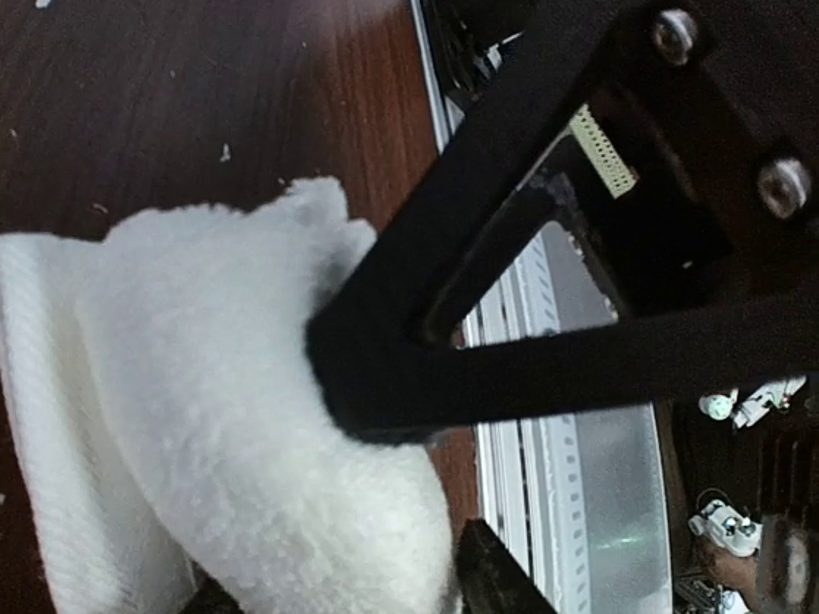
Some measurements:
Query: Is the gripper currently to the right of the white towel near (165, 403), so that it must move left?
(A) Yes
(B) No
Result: (A) Yes
